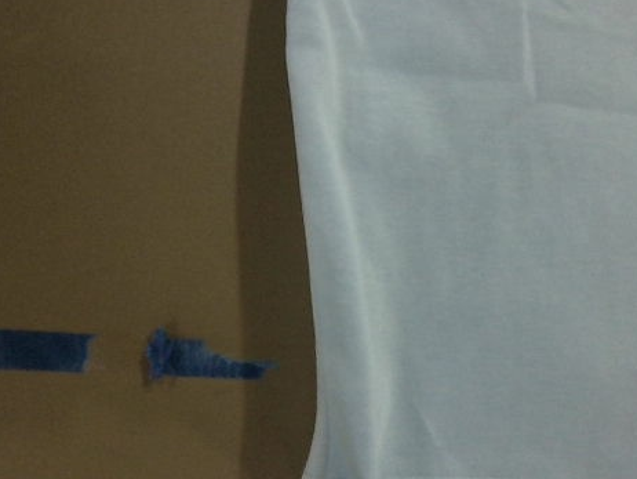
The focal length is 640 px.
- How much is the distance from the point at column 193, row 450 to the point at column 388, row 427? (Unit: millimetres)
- 56 millimetres
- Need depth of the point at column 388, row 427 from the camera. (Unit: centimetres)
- 19.1 centimetres
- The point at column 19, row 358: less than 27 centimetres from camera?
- Yes
